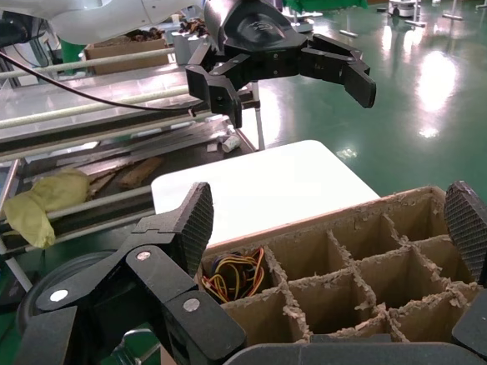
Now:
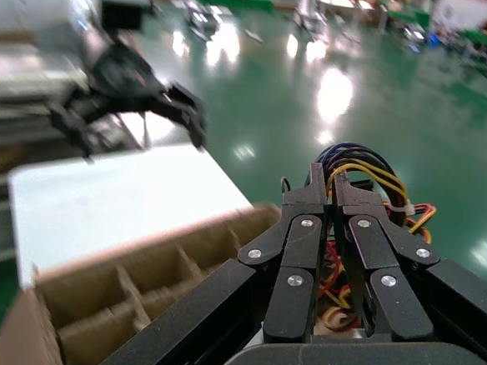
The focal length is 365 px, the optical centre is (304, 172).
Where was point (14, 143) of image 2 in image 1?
[151, 156]
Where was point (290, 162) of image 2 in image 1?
[401, 154]
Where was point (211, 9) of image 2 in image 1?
[303, 13]
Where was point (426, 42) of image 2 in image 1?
out of view
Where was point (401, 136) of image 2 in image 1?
out of view
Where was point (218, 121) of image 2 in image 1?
[322, 120]
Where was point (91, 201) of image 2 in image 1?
[222, 200]
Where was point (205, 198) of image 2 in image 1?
[331, 191]
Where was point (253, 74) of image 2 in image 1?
hidden
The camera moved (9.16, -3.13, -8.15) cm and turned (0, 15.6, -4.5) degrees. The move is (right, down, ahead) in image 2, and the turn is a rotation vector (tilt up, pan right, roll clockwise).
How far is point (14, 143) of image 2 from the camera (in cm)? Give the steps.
In image 1: (151, 156)
Lens distortion: small
Without the rotation = (151, 156) rotated by (0, -15.6, 4.5) degrees = (18, 135)
Parallax in y = 135 - 143 = -8 px, too small to triangulate
Estimated depth ≈ 168.7 cm
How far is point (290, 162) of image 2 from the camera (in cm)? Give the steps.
In image 1: (401, 154)
Lens distortion: small
Without the rotation = (401, 154) rotated by (0, -15.6, 4.5) degrees = (301, 158)
Parallax in x = 301 - 290 = 11 px
Pixels from centre = 301 - 304 = -3 px
Depth = (focal length * move right - pixels from centre * move ahead) / parallax = (365 * 9.16 - (-3) * (-8.15)) / 11 = (3343.4 - 24.45) / 11 = 3318.95 / 11 = 301.7 cm
